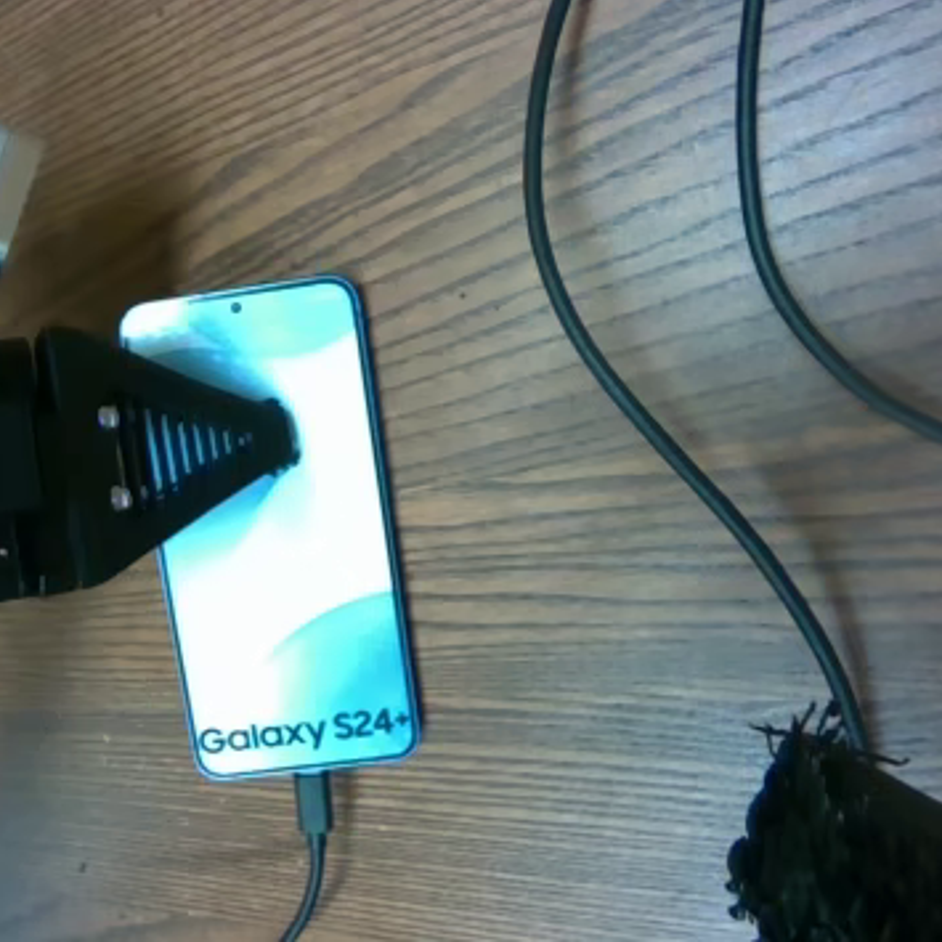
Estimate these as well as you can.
Lining my fingers up with the phone near (x=285, y=595) takes a sideways move of 0.023 m to the left.
The remaining forward travel before the fingers are even with the phone near (x=285, y=595) is 0.168 m.
